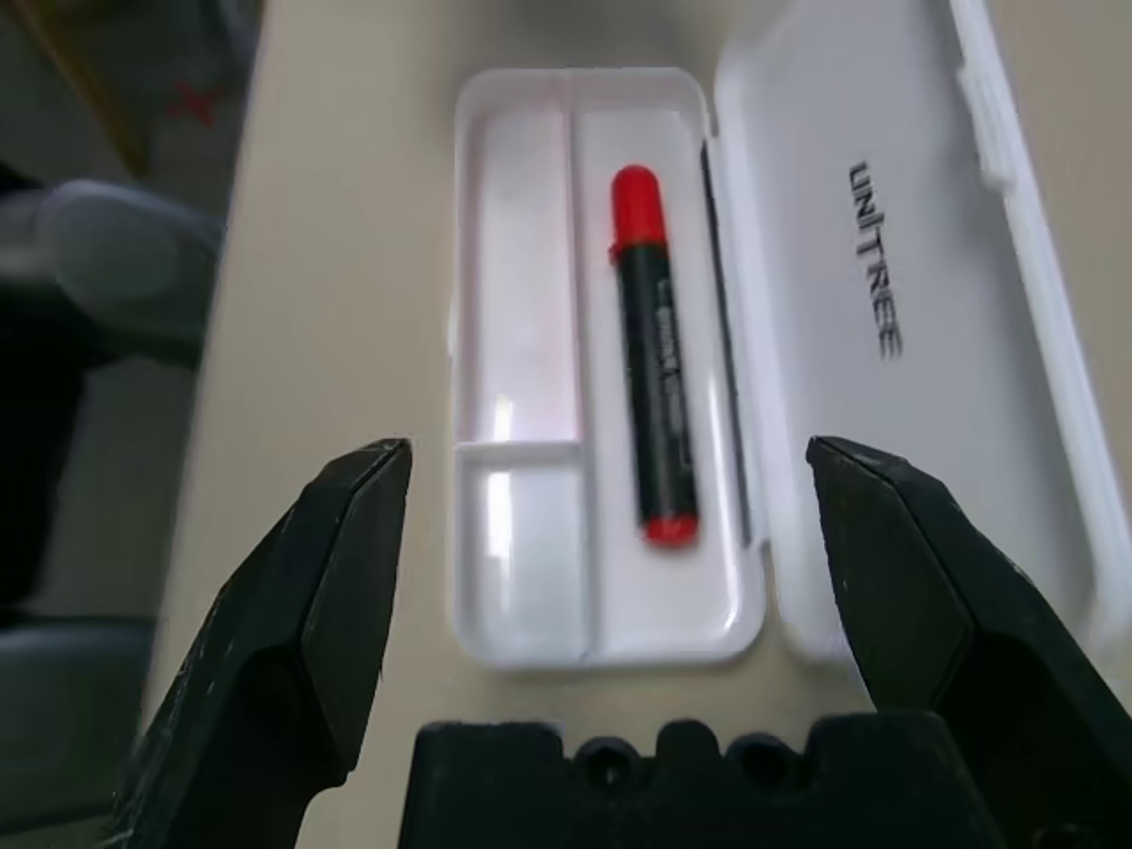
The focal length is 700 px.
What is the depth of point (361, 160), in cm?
24.9
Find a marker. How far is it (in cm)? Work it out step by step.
Pixel: (665, 503)
Endpoints: (627, 359), (680, 353)
Span in pixels = √((680 − 627)² + (359 − 353)²) = 53 px
Physical span ≈ 1.6 cm
Depth = focal length × physical span ÷ span in pixels = 700 × 1.6 ÷ 53 = 21.1 cm
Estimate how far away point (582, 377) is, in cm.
21.8
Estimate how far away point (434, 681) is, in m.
0.193
